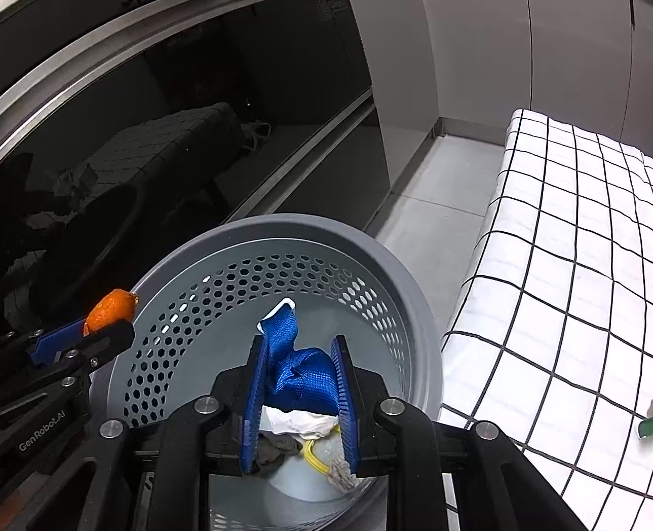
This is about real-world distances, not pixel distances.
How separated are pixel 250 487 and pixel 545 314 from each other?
367mm

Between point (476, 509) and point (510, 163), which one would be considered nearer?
point (476, 509)

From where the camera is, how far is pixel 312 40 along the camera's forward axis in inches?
16.25

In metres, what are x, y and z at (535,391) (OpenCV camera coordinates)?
(0.125, 0.072, 0.142)

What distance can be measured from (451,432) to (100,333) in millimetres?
167

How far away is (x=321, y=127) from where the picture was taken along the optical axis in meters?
0.503

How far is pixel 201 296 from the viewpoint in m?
0.293

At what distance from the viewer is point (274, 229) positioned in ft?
0.855

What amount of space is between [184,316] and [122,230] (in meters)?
0.117

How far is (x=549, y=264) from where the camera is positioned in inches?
7.52

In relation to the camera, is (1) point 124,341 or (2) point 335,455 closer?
(1) point 124,341

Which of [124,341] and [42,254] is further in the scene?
[42,254]

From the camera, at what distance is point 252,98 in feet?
1.197

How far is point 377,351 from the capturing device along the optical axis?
26.7 centimetres

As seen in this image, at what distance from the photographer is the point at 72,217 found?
0.226 metres

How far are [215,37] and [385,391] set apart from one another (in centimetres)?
39.7

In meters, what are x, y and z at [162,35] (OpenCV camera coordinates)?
(-0.166, -0.248, 0.229)
